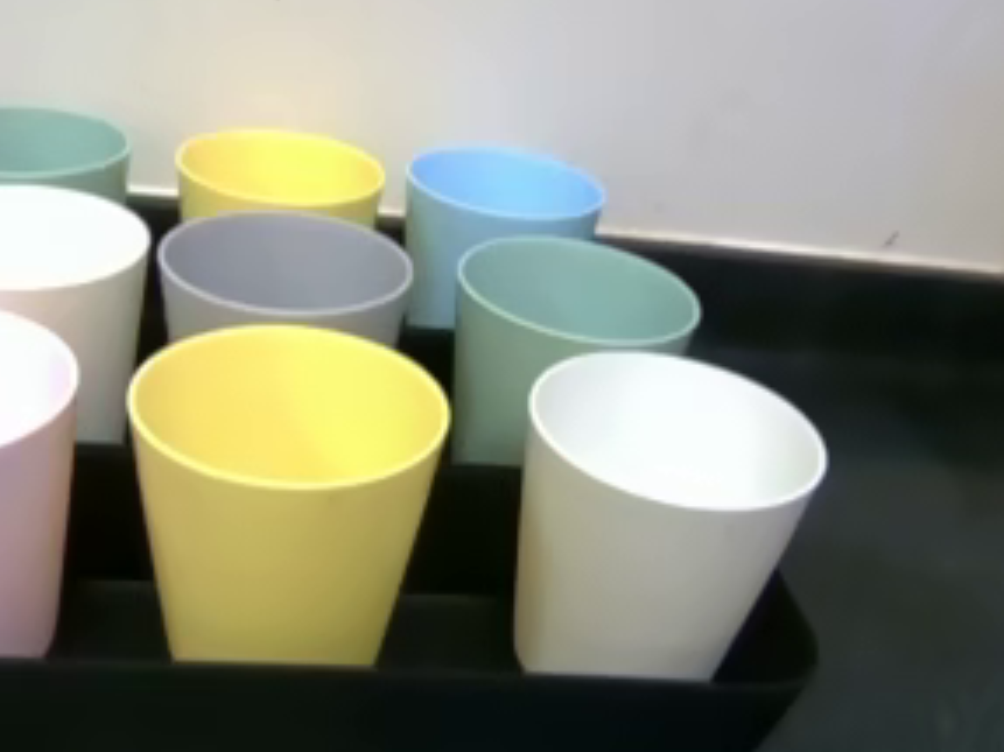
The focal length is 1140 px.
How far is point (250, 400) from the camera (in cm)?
30.7
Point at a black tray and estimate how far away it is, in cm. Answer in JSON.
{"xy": [446, 715], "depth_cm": 28.1}
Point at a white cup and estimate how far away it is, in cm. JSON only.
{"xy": [676, 459], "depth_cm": 31.7}
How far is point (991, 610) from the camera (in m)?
0.389
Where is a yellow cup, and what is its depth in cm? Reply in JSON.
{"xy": [288, 417], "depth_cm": 31.2}
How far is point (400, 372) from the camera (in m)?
0.296
